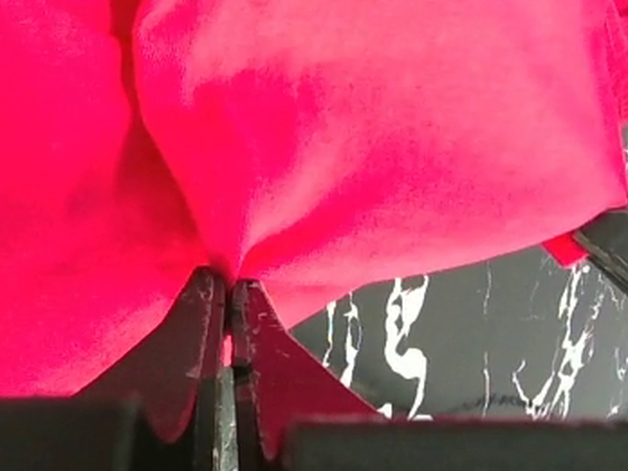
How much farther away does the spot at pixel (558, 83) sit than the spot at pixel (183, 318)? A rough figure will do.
I'd say 13 cm.

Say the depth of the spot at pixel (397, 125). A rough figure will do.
I'd estimate 20 cm.

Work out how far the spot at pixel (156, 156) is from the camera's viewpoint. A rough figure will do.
It's roughly 15 cm from the lens.

